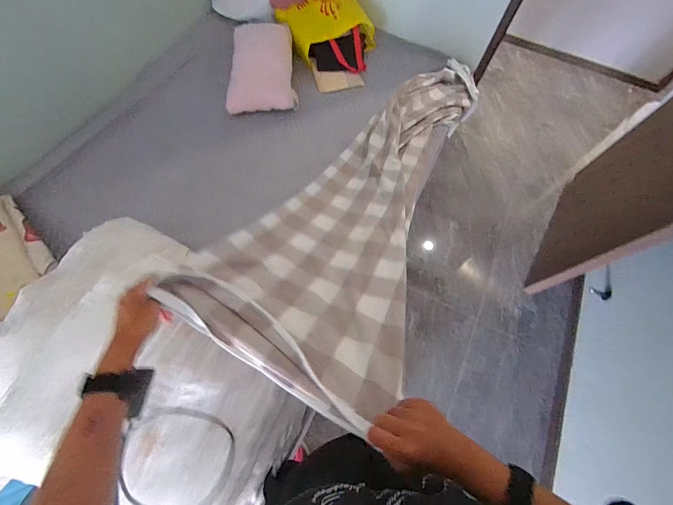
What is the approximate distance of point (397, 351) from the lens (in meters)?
0.485

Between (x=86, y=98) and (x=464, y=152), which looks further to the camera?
(x=464, y=152)

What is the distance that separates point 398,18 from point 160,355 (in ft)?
5.496

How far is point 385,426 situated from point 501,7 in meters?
1.565

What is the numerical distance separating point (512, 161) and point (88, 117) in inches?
88.75

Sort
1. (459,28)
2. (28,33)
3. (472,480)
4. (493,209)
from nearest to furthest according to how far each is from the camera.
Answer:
(472,480), (28,33), (459,28), (493,209)

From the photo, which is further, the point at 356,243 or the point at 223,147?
the point at 223,147

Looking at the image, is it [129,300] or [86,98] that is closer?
[129,300]

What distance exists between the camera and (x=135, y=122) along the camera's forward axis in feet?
3.591

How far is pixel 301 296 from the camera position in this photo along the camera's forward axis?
22.72 inches

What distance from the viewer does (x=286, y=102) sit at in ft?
3.780

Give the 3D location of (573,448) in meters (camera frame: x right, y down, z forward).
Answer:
(0.975, 0.805, 1.191)

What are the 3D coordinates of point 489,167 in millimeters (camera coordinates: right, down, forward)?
(968, -539, 1835)

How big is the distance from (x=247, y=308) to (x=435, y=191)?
143.0 cm

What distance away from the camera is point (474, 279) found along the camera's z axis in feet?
5.188

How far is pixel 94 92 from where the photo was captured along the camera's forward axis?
3.408 ft

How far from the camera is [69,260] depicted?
0.669 meters

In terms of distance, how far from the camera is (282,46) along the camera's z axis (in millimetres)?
1138

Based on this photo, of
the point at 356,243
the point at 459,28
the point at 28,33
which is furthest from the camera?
the point at 459,28

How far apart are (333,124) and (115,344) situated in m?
1.034

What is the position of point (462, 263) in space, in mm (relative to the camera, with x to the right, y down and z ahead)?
(698, 59, 1604)

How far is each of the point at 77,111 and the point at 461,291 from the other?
70.61 inches

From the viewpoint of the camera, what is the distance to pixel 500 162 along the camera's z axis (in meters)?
1.964
